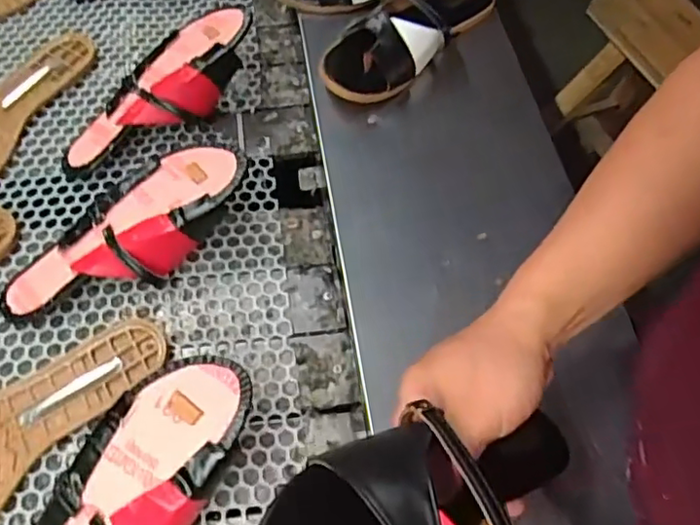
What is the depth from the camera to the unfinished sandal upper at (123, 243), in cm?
54.2
